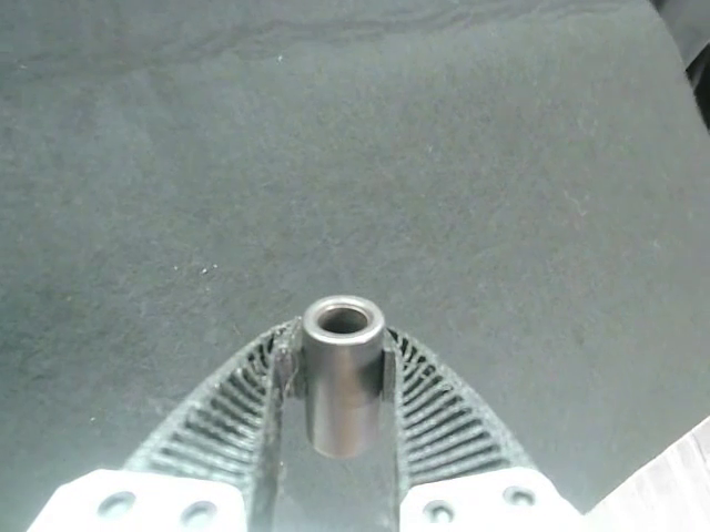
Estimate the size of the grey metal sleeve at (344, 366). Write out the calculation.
Real size ≈ 4.3 cm
Opposite edges: (344, 296), (344, 457)
Size in the image = 457 - 296 = 161 px
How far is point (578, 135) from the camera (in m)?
0.33
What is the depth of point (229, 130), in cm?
24.0
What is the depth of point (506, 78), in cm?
31.5
